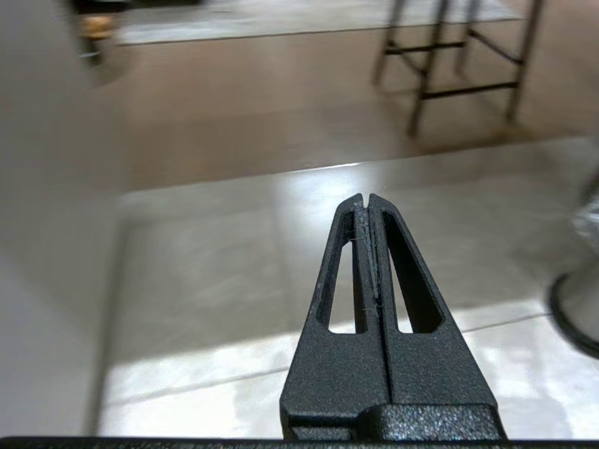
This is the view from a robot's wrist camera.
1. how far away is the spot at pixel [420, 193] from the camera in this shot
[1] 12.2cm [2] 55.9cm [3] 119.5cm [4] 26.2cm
[3]
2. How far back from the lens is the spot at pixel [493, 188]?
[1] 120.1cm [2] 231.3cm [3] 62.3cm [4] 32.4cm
[1]
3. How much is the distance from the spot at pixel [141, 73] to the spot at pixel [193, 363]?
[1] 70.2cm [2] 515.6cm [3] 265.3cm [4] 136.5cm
[4]
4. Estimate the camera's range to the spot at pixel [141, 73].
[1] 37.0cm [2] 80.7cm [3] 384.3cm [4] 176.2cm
[4]
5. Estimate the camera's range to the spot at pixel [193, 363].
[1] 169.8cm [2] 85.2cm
[2]
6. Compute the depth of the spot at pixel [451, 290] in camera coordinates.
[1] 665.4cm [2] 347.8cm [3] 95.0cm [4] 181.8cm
[3]
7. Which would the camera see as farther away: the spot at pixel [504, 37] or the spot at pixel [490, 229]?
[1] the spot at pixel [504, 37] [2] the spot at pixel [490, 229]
[1]
